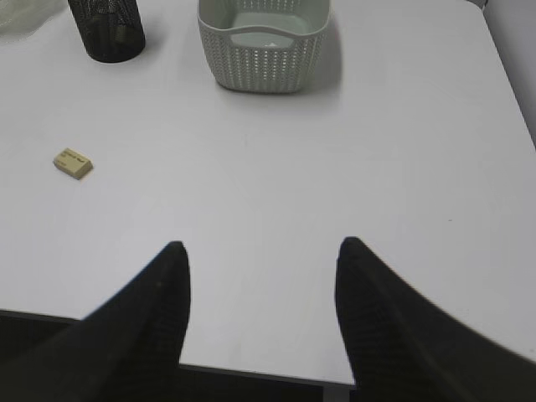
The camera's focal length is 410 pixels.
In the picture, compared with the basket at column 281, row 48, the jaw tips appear lower.
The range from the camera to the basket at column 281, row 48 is 43 cm.
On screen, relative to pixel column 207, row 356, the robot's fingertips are higher.
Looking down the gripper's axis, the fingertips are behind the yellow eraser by 28 cm.
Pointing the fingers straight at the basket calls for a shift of 2 cm to the right and 3 cm up.
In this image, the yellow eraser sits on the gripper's left.
